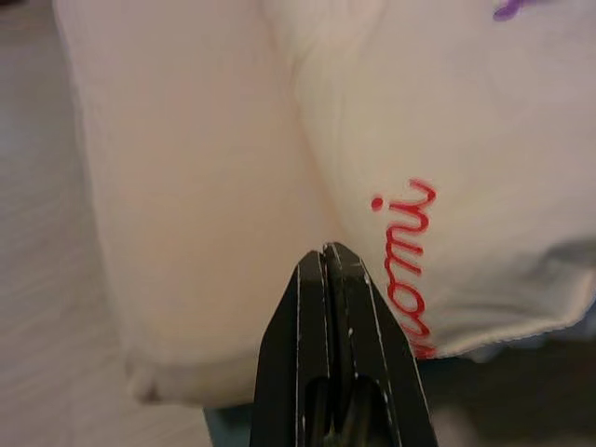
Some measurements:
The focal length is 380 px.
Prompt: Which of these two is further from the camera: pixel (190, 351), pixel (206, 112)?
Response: Pixel (206, 112).

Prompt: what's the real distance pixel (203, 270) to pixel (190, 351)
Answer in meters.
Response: 0.062 m.

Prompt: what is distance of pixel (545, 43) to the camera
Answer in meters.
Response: 0.219 m.

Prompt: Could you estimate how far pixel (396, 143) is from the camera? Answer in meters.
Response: 0.219 m.

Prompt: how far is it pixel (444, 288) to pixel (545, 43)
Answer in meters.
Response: 0.158 m.

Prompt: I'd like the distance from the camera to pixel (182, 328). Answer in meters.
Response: 0.280 m.

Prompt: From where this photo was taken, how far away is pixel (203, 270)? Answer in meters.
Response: 0.299 m.

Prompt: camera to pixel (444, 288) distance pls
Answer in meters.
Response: 0.189 m.

